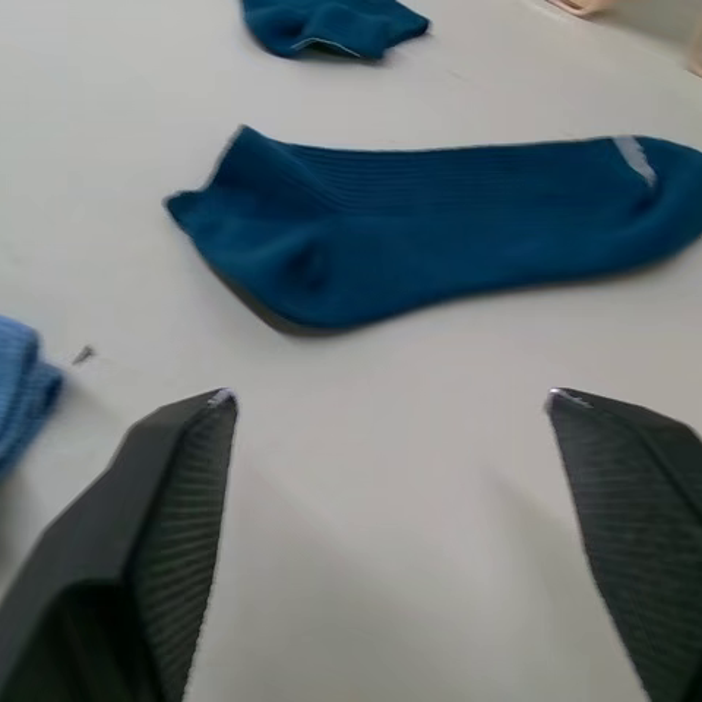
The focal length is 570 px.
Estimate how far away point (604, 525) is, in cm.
8.3
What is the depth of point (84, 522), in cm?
6.2
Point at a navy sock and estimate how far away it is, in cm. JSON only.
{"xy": [436, 220], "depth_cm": 20.5}
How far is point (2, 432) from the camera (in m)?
0.13
